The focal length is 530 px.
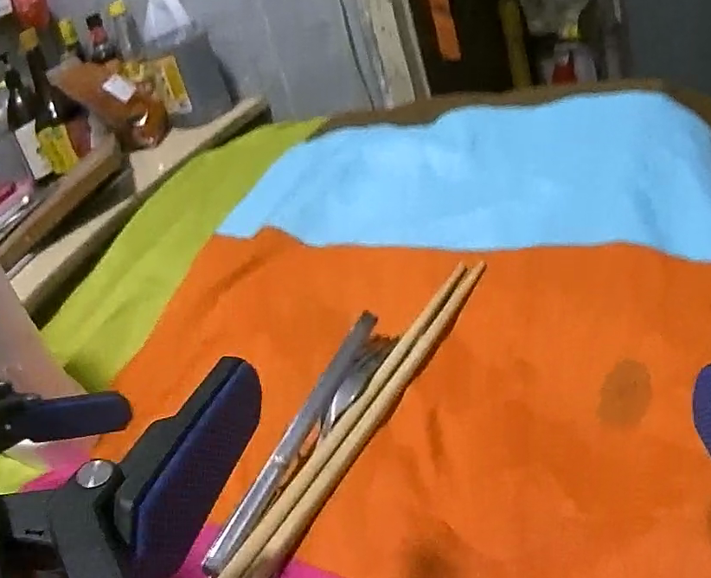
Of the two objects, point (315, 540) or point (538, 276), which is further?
point (538, 276)

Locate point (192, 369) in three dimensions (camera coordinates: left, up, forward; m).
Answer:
(0.097, -0.049, 0.301)

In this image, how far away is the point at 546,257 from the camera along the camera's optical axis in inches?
10.43

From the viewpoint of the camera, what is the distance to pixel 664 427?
0.17 meters

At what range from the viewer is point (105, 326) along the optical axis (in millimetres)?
371

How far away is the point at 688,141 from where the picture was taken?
0.977ft

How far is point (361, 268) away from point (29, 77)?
0.89m

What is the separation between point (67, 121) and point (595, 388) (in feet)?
2.94

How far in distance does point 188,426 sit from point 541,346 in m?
0.17

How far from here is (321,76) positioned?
2.538ft

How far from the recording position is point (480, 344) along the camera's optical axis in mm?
243

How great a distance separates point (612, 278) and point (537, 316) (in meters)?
0.04

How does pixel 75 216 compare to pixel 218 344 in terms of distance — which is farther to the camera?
pixel 75 216

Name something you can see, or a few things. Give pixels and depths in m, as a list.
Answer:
- chopsticks [348,440]: 0.219 m
- metal utensils [303,431]: 0.227 m

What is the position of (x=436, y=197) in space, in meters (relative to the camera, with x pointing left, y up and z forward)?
(-0.054, 0.061, 0.348)

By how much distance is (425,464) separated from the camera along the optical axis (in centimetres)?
20.4

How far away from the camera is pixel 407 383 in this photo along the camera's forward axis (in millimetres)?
241

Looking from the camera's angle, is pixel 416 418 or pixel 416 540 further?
pixel 416 418
